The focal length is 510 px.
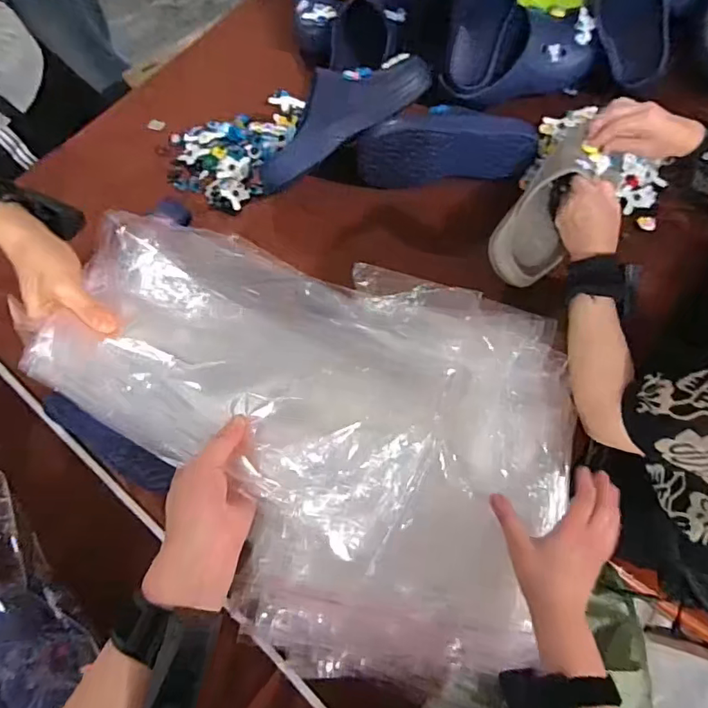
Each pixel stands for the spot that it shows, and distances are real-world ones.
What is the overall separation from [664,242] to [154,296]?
0.736 m

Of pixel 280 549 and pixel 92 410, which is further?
pixel 280 549

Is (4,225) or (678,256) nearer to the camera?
(4,225)

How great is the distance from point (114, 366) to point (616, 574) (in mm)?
915

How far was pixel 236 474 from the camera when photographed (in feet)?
1.468

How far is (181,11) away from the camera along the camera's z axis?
7.369ft

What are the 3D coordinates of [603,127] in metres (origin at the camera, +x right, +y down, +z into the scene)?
(0.350, -0.317, 0.704)

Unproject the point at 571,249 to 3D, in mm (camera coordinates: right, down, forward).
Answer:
(306, -147, 704)

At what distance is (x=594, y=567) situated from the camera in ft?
1.588

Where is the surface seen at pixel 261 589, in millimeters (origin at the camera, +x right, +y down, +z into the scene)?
(-104, 268, 582)

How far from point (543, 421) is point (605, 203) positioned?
28.8 centimetres

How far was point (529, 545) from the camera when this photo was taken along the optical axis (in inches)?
19.36

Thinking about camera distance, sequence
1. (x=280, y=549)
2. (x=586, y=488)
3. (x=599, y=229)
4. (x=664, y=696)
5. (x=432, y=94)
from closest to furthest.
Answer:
(x=586, y=488)
(x=280, y=549)
(x=599, y=229)
(x=432, y=94)
(x=664, y=696)

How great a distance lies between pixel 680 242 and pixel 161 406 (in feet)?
2.543

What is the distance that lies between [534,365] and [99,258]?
0.513m

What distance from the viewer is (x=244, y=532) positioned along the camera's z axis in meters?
0.431

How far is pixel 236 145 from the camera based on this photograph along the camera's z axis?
2.937ft

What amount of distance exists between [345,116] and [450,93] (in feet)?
0.715

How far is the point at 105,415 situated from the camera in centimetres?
46.6

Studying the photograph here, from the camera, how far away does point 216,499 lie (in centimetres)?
41.4

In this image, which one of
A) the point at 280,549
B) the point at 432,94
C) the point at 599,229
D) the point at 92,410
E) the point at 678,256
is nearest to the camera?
the point at 92,410

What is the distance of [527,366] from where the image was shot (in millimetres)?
637

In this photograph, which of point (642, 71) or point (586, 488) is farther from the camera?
point (642, 71)
